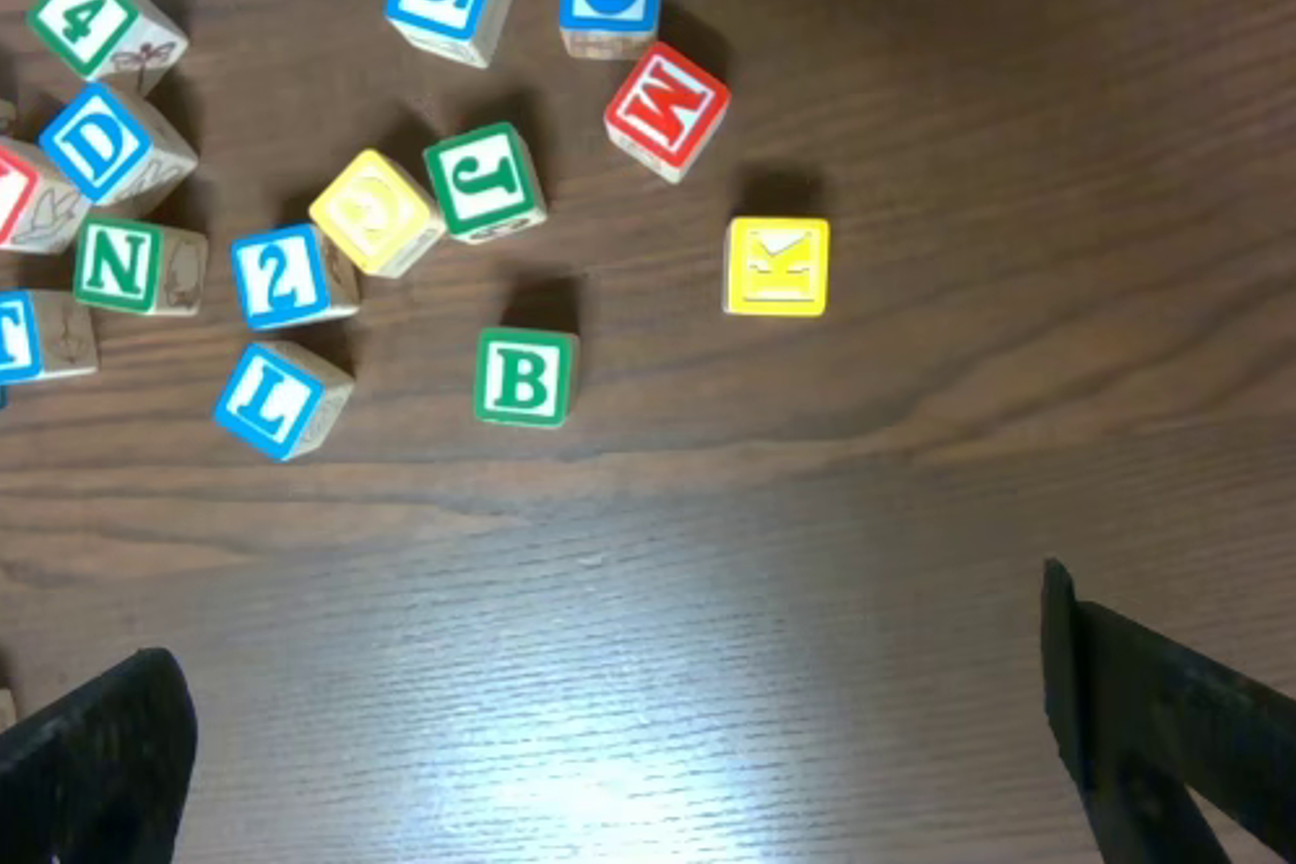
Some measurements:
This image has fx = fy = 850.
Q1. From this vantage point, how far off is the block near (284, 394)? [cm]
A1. 28.2 centimetres

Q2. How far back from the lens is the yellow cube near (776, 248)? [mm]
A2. 266 millimetres

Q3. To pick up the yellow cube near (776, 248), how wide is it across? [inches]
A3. 1.2 inches

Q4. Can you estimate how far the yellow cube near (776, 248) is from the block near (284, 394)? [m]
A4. 0.168 metres

